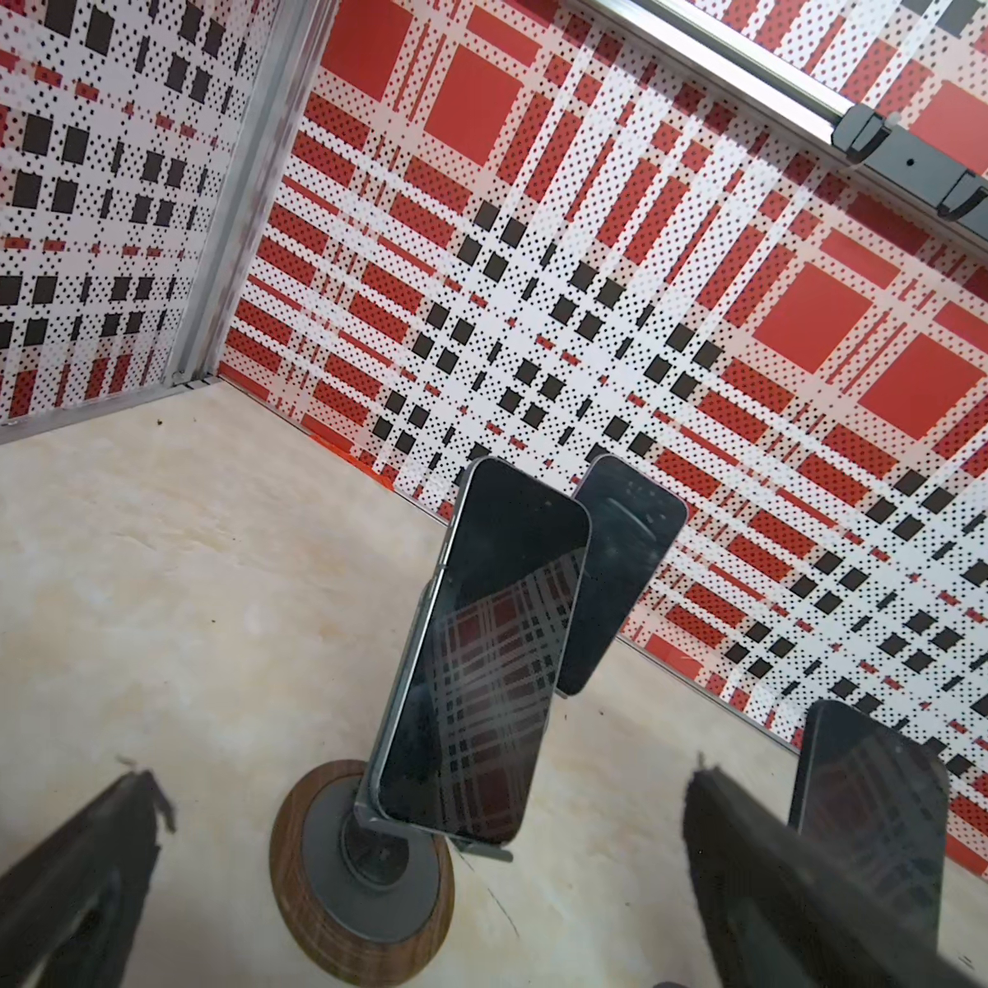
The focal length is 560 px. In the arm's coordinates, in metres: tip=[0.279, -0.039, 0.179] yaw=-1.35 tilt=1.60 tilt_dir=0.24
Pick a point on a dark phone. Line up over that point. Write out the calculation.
Dark phone: at (482, 659)
Going straight down, the gripper lands: below the picture
Gap right in the picture ≈ 0.063 m
Gap up in the picture ≈ 0.124 m
Picture right, in the arm's axes = (cos(yaw), sin(yaw)) = (cos(-1.35), sin(-1.35)) = (0.219, -0.976)
Picture up, in the arm's axes = (-sin(yaw), cos(yaw)) = (0.976, 0.219)
Move = gap right × picture right + gap up × picture up = 0.063 × (0.219, -0.976) + 0.124 × (0.976, 0.219) = (0.135, -0.034) m
Target = tip + move = (0.279, -0.039) + (0.135, -0.034) = (0.414, -0.073) m
Distance to move = √(0.135² + (-0.034)²) = 0.139 m
Lined up already (within 0.02 m)? 0.139 ≥ 0.02, so no
